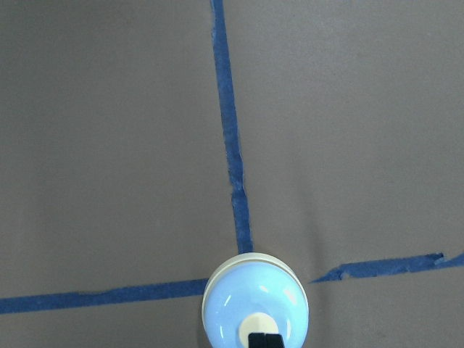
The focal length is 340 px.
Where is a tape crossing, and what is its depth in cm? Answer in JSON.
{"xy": [245, 243], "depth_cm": 21.4}
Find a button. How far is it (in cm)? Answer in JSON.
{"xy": [254, 322], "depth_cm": 17.2}
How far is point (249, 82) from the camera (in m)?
0.220
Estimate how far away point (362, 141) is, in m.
0.217
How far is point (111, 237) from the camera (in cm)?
21.5
